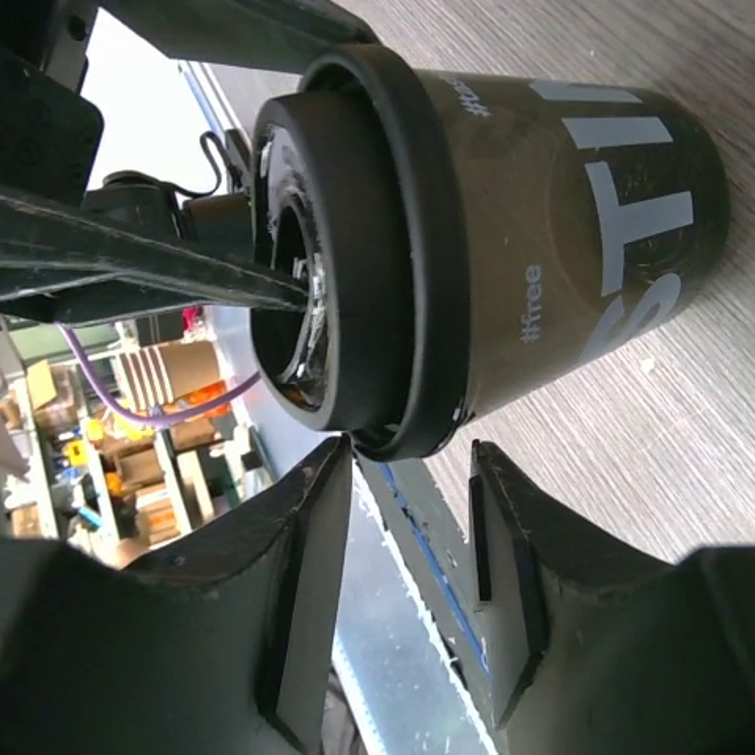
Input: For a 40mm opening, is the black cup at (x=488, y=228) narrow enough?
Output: no
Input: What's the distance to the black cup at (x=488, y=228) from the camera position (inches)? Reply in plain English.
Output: The black cup at (x=488, y=228) appears at a camera distance of 4.3in.
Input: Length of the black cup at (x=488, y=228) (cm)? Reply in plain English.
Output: From one end to the other, the black cup at (x=488, y=228) is roughly 11.9cm.
